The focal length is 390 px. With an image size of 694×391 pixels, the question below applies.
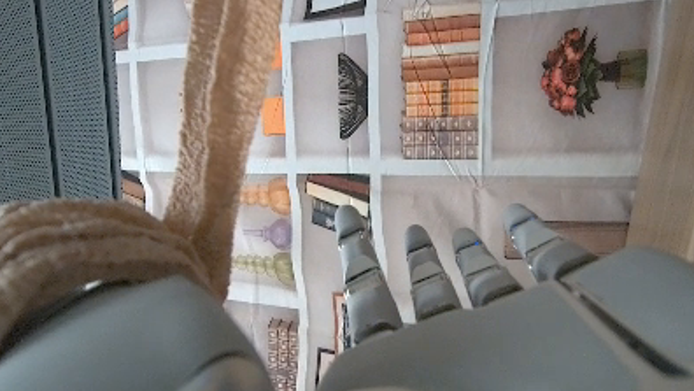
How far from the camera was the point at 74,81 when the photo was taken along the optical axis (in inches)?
53.56

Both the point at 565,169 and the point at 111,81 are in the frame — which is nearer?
the point at 565,169

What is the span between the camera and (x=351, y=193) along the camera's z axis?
60.2cm

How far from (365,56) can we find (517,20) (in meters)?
0.208

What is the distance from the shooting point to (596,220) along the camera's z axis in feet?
1.582

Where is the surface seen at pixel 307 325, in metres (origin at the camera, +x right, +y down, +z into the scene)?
(-0.064, 0.202, 0.658)

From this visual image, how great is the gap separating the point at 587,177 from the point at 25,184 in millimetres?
1510

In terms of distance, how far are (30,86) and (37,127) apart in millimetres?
109

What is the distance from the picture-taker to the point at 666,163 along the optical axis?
14.96 inches

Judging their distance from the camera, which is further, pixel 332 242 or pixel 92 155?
pixel 92 155

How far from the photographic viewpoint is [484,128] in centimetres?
52.0

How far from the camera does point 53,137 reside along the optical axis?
4.361 ft

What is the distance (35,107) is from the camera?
1.279 m

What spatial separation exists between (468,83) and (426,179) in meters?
0.133

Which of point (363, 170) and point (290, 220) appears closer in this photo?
point (363, 170)

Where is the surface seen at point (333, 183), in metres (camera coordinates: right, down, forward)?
(-0.018, -0.017, 0.612)

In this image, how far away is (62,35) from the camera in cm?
131.8
